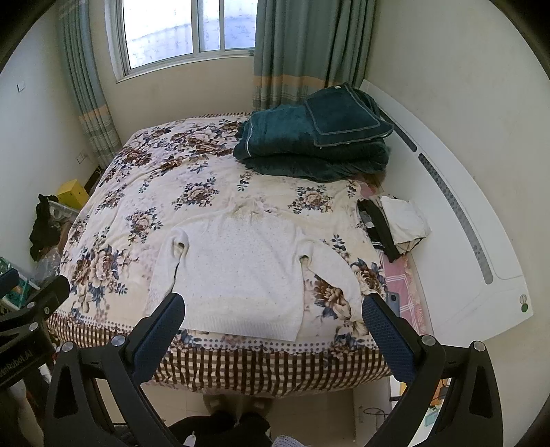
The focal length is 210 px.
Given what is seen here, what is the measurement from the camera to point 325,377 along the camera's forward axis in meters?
0.314

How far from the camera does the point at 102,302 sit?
13.97 inches

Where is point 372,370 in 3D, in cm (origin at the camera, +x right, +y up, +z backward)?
(19.3, -27.6, -32.0)

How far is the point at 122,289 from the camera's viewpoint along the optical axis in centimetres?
38.4

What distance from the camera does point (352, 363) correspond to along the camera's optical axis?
0.324 metres

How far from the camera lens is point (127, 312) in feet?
1.165

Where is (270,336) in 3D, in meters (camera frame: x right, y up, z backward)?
(-0.008, -0.191, -0.354)

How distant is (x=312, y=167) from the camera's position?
627mm

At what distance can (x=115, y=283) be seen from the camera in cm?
38.9

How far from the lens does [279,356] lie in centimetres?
33.3

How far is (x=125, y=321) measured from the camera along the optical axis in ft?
1.125
